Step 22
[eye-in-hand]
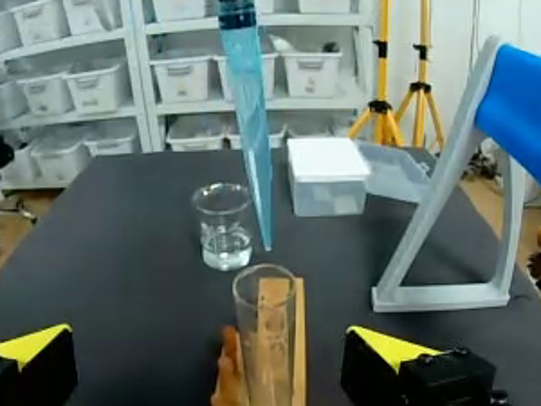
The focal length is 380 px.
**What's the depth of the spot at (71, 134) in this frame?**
207 centimetres

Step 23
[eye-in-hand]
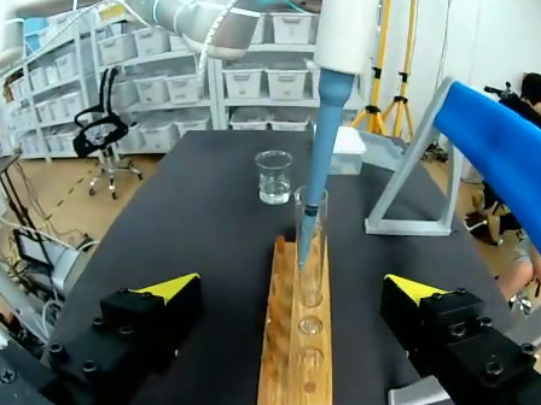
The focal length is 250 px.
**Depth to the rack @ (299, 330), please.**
20 centimetres

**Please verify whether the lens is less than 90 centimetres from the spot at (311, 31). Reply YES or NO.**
NO

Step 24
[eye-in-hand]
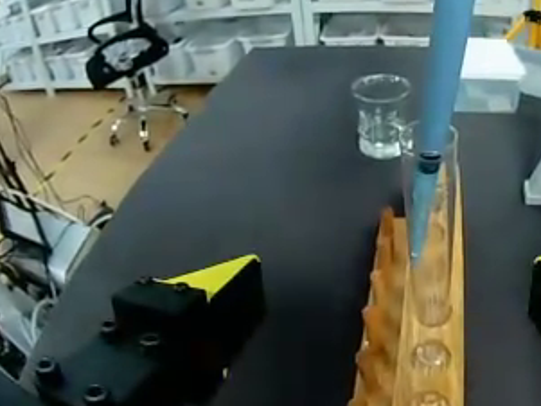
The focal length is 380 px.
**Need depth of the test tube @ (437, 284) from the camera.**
17 centimetres

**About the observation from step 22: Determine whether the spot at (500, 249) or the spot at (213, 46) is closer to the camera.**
The spot at (500, 249)

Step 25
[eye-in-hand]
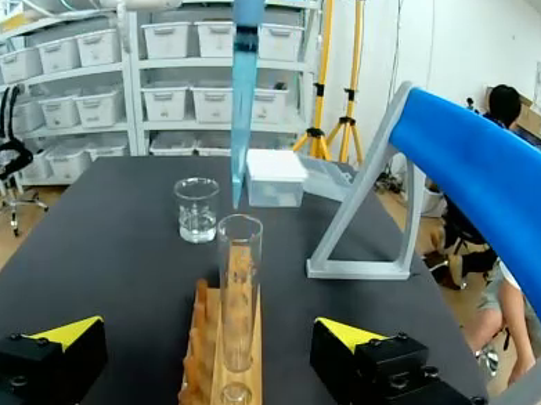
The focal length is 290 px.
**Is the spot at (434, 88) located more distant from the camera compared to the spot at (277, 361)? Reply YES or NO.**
YES

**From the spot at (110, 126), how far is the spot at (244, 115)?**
194 centimetres

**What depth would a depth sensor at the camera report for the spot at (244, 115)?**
10 centimetres

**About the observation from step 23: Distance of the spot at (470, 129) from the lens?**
19 centimetres

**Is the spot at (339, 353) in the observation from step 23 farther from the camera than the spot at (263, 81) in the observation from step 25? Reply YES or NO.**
NO

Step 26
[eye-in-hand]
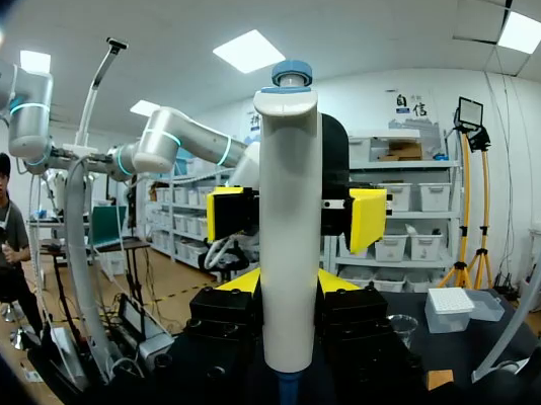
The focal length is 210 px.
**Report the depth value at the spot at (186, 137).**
56 centimetres

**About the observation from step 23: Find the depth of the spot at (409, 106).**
211 centimetres

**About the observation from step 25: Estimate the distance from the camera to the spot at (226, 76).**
198 centimetres

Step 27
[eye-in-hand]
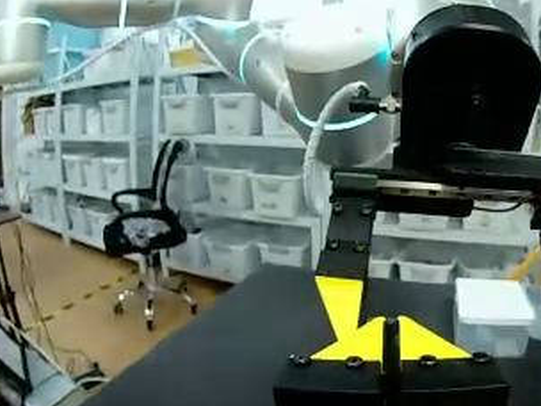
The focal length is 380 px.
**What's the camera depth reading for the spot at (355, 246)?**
16 centimetres

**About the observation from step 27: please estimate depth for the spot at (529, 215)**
174 centimetres

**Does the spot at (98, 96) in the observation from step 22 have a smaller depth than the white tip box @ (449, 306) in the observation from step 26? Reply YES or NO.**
NO

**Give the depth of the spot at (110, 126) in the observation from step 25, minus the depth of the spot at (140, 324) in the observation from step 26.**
81 centimetres

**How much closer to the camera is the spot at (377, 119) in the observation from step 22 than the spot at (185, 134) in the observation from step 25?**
32 centimetres

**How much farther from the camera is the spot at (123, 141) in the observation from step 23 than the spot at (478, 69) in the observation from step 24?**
169 centimetres

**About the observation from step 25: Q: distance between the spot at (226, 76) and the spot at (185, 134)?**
53 centimetres

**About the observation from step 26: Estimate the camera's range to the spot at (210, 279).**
262 centimetres

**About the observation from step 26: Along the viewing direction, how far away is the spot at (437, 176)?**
164 centimetres

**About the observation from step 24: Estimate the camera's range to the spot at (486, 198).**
34 centimetres

